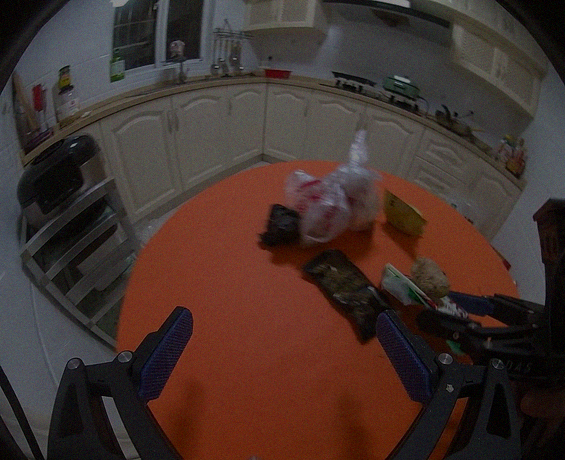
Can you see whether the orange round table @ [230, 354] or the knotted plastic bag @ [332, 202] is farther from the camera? the knotted plastic bag
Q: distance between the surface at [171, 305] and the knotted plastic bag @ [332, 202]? ~6.9 inches
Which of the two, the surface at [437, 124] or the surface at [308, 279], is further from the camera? the surface at [437, 124]
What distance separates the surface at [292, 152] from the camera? ~69.8 inches
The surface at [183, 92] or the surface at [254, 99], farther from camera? the surface at [254, 99]
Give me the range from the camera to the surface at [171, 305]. ~7.0 inches
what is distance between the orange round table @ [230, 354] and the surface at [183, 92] ~54.8 inches
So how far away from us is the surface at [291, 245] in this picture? ~9.6 inches
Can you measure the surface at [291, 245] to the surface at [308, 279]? ~1.9 inches
